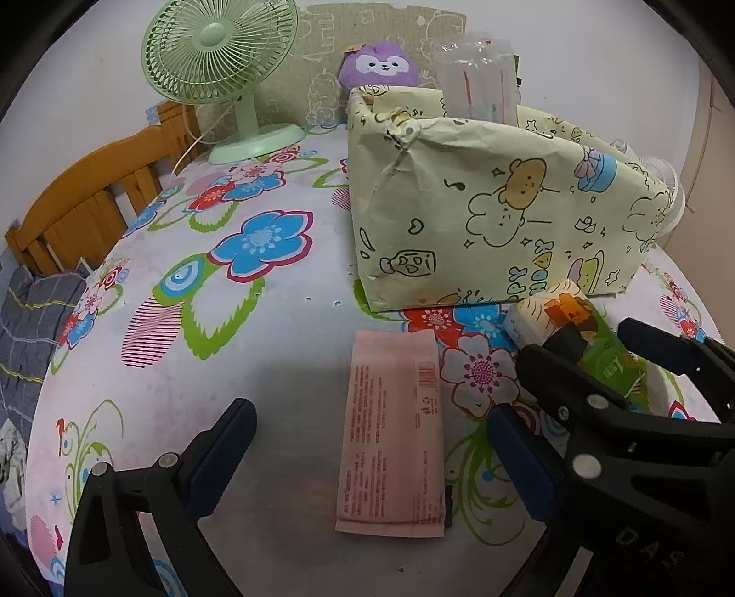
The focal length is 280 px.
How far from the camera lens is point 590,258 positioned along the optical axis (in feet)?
0.40

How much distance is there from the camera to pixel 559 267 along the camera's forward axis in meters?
0.13

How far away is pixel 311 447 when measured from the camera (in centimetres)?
10.6

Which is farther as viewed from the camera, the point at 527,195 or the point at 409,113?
the point at 409,113

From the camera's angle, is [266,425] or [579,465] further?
[266,425]

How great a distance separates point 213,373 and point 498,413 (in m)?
0.13

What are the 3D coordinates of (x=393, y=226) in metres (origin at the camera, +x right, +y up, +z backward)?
(0.009, 0.035, -0.100)

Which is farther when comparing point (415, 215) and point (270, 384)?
point (270, 384)

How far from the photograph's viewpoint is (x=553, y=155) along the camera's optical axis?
7.6 centimetres

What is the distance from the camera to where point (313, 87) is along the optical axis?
0.41 meters

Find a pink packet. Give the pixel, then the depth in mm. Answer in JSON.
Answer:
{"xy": [393, 441], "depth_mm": 100}

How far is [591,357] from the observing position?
0.10 meters

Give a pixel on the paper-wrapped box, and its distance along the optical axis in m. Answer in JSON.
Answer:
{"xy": [483, 216], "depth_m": 0.100}

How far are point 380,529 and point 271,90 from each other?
648 millimetres

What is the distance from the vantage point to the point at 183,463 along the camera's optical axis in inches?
2.47

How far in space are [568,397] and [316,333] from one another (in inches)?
4.57

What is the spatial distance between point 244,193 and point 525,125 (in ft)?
0.95

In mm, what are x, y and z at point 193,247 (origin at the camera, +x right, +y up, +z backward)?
(-150, 63, -200)

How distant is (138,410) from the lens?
11.0 cm
